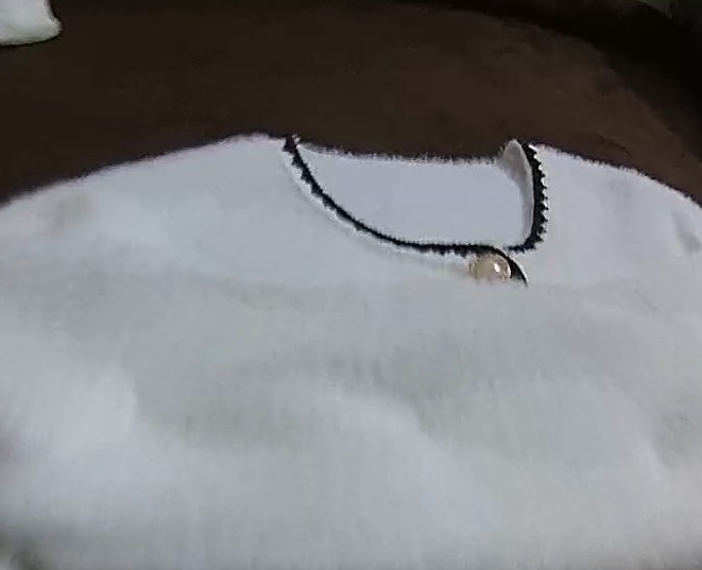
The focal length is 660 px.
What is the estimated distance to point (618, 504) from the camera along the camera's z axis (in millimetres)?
236

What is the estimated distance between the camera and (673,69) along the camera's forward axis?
0.71m

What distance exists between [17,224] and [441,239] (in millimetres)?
210

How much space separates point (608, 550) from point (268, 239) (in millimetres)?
203

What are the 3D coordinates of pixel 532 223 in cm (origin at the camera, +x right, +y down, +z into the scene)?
(10.8, -3.9, 37.4)

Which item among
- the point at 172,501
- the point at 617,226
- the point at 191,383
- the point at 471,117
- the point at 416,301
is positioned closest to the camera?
the point at 172,501

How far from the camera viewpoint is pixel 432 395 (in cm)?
25.3

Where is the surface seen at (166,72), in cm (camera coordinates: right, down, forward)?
(-12.4, -15.8, 44.0)

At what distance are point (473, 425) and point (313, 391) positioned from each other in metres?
0.06

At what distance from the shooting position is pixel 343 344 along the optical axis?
26.3 centimetres

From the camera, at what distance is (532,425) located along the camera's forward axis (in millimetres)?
255

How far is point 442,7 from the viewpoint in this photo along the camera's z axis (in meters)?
0.65

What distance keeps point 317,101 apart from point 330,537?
32.2 cm

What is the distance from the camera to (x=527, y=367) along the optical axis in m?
0.28

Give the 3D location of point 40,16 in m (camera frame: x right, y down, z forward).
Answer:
(-0.239, -0.240, 0.469)

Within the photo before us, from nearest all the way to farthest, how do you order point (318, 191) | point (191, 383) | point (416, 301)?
point (191, 383) < point (416, 301) < point (318, 191)

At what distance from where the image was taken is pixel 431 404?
0.25m

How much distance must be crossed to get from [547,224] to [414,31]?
0.30m

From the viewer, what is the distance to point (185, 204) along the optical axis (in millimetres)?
307

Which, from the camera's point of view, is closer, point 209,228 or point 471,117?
point 209,228

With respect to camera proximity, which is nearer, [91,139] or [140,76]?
[91,139]

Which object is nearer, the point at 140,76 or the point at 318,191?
the point at 318,191

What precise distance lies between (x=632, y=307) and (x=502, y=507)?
0.540 feet
